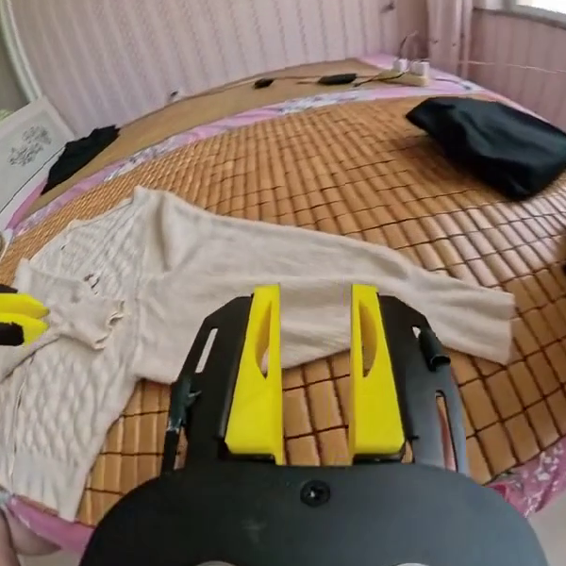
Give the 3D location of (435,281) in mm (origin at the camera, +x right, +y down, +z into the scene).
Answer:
(170, -2, 266)

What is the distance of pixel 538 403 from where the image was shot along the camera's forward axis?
160 millimetres

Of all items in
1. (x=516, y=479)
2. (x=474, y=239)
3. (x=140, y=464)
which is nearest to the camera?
(x=516, y=479)

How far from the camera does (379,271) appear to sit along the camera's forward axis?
29.7 cm

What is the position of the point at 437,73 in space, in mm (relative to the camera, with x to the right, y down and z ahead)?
(696, -1013, 883)

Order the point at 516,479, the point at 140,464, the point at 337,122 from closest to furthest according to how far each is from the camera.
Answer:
the point at 516,479
the point at 140,464
the point at 337,122

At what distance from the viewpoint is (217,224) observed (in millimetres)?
420

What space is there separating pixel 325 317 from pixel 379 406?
21.1 centimetres

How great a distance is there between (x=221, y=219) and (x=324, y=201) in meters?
0.17

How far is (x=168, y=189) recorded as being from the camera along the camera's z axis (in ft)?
1.93

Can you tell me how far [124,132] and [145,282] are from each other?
1602mm

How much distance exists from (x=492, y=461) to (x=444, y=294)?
7.03 inches

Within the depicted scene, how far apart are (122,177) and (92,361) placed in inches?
27.66

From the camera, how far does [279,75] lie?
1247 millimetres

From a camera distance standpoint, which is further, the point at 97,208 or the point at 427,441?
the point at 97,208

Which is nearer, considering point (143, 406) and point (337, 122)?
point (143, 406)

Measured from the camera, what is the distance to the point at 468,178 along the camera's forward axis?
1.222 ft

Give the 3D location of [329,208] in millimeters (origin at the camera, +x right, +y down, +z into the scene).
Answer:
(71, -115, 397)

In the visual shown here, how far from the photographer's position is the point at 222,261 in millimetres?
363

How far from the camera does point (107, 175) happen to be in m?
0.86

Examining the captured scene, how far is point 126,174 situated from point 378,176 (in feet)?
2.65

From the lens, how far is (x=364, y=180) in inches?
16.77
